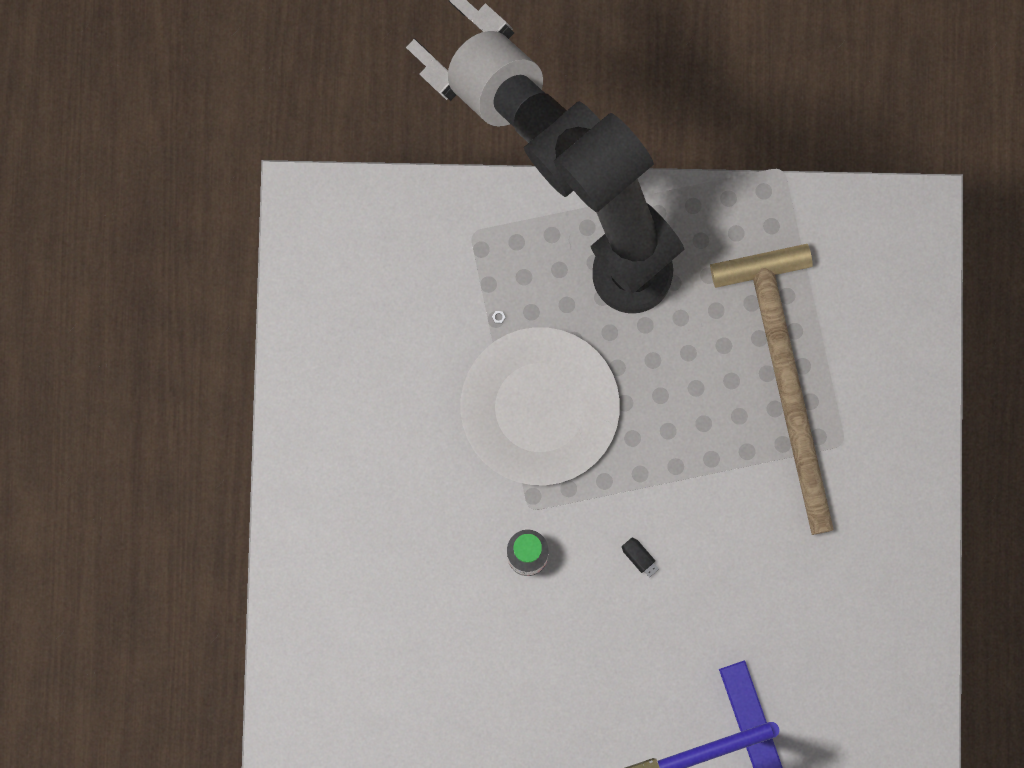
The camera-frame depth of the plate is 3.51 m.
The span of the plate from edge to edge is 0.17 m.
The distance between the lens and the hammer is 3.49 m.
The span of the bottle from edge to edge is 0.04 m.
